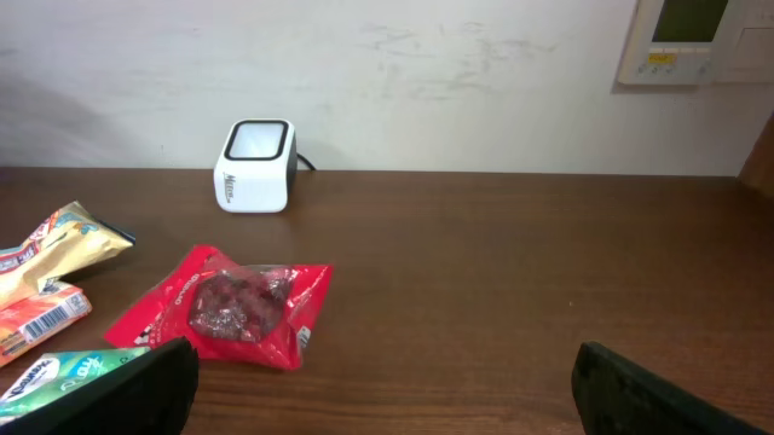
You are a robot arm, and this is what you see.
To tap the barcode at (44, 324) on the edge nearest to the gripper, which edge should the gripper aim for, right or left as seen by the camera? Right.
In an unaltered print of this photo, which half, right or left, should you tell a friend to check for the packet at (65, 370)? Left.
